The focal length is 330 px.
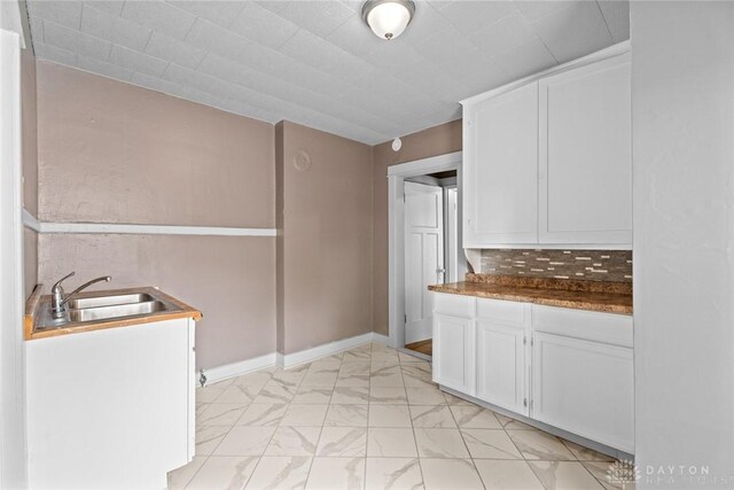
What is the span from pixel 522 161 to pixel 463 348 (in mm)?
1574

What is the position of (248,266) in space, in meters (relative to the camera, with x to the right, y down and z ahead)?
(-1.22, 0.22, 3.36)

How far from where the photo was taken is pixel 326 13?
72.3 inches

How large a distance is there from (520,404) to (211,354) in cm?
267

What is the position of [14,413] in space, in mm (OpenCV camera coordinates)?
(-1292, 617, 1197)

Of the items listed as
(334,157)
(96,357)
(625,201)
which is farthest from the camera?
(334,157)

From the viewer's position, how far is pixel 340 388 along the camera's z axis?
2977mm

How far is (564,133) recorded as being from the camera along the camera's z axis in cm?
236

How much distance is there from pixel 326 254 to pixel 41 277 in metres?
2.38

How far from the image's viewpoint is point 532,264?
2854 mm

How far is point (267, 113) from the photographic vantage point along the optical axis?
3.26 meters

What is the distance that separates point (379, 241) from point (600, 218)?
253cm

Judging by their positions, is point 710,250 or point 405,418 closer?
point 710,250

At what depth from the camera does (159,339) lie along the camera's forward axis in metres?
1.70

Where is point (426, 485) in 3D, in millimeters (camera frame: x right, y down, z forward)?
(320, 1304, 1770)

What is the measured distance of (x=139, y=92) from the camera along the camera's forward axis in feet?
8.84

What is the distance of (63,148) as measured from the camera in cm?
237

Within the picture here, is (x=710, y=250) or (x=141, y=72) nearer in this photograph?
(x=710, y=250)

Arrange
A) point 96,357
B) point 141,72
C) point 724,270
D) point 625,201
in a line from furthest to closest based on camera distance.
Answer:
point 141,72 > point 625,201 > point 96,357 > point 724,270

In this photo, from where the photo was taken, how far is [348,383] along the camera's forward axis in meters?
3.07

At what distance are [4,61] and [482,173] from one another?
2.85 m

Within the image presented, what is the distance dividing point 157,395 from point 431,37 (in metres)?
2.58

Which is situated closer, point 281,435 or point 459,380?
point 281,435
